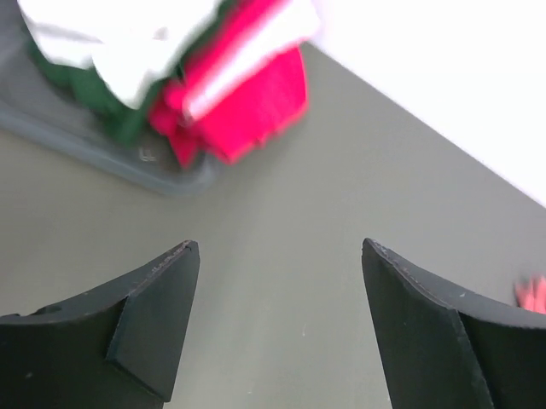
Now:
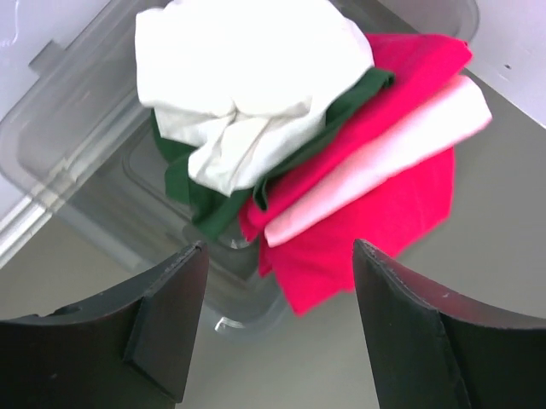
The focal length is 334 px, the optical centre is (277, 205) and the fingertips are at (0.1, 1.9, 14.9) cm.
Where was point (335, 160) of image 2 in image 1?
[228, 37]
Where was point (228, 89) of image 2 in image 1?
[118, 17]
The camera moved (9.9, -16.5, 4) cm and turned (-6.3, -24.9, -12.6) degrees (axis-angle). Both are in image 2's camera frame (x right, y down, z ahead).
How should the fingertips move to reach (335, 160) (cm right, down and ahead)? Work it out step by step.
Match in image 1: (228, 37)
Lens distortion: small
With the camera's turn undone = (228, 37) rotated by (6.3, 24.9, 12.6) degrees = (426, -14)
Parallax in y = -14 - 160 = -174 px
Pixels from centre = -14 - 205 = -219 px
Depth = (focal length * move down - pixels from centre * move ahead) / parallax = (334 * (-16.5) - (-219) * 4) / (-174) = (-5511 - (-876)) / (-174) = -4635 / (-174) = 26.6 cm
Right of the camera = (x - centre x) * depth / focal length = (335 - 277) * 26.6 / 334 = 4.6 cm
Down from the camera = (y - centre y) * depth / focal length = (160 - 205) * 26.6 / 334 = -3.6 cm
From the fingertips = (right, down, depth) - fingertips = (4.6, -3.6, 26.6) - (0.1, 1.9, 14.9) = (4.5, -5.5, 11.7) cm
If I closed now, would that point be between the fingertips? no
